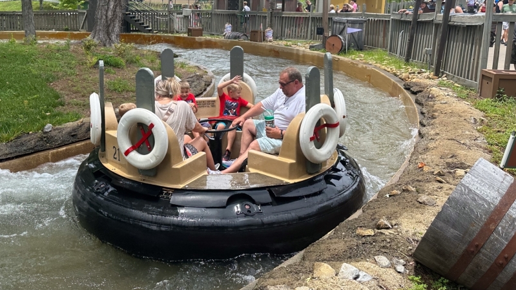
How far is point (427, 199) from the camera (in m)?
3.463
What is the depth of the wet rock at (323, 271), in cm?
259.9
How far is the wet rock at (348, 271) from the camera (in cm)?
253.3
